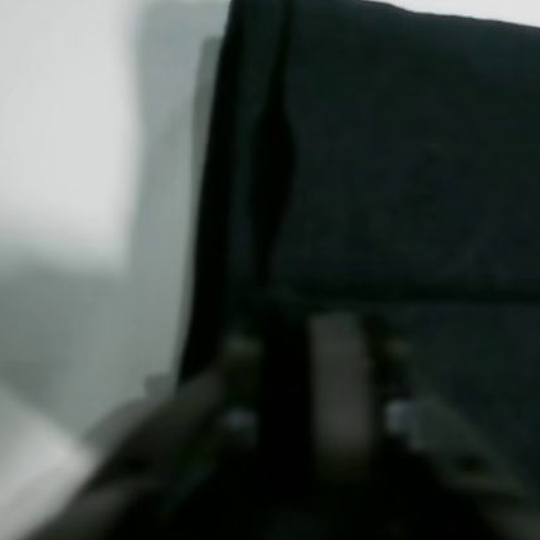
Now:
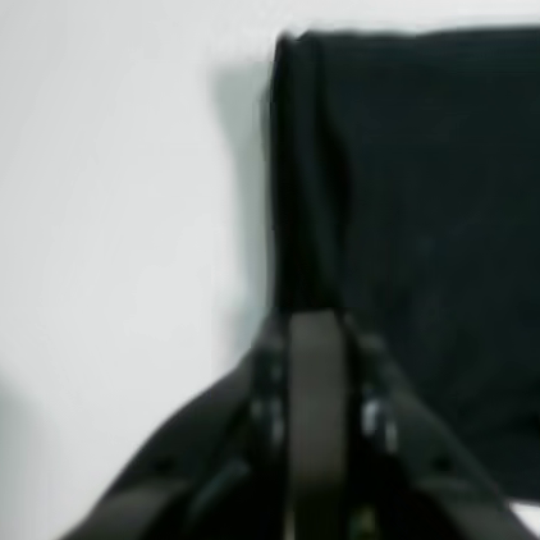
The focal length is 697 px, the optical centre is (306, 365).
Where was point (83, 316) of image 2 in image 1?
out of view
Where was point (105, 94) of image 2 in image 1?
out of view
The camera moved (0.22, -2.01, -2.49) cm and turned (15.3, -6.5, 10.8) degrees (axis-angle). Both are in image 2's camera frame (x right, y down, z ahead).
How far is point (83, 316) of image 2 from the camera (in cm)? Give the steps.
In image 1: out of view, so can't triangulate
Depth ≈ 23.9 cm
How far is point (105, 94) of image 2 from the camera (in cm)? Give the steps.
In image 1: out of view, so can't triangulate
Depth ≈ 25.2 cm
